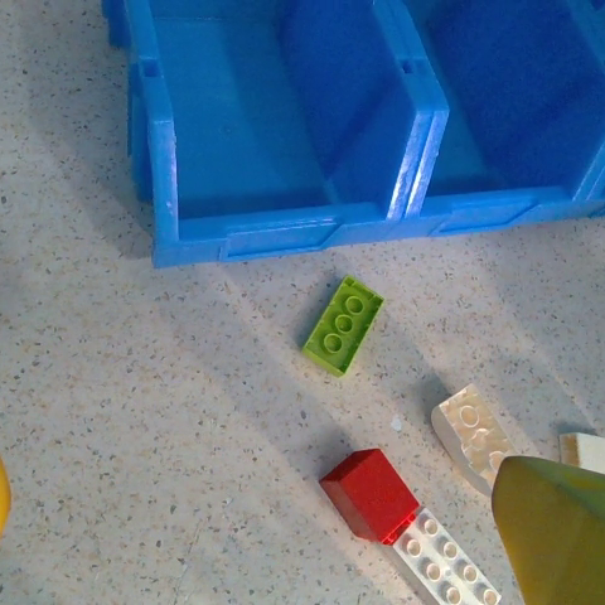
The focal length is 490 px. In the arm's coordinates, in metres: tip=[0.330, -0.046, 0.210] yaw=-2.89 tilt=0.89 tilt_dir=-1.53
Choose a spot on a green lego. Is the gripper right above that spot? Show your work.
Green lego: pixel (338, 334)
Spot straight below the gripper: (163, 496)
Gap right in the picture ≈ 0.106 m
Gap up in the picture ≈ 0.100 m
Picture right, in the arm's axes = (cos(yaw), sin(yaw)) = (cos(-2.89), sin(-2.89)) = (-0.969, -0.249)
Picture up, in the arm's axes = (-sin(yaw), cos(yaw)) = (0.249, -0.969)
Move = gap right · picture right + gap up · picture up = 0.106 · (-0.969, -0.249) + 0.100 · (0.249, -0.969) = (-0.078, -0.123) m
Goal = tip + move = (0.330, -0.046) + (-0.078, -0.123) = (0.252, -0.169) m
Length of the move = √((-0.078)² + (-0.123)²) = 0.146 m
Lined up (within 0.02 m)? 0.146 ≥ 0.02, so no
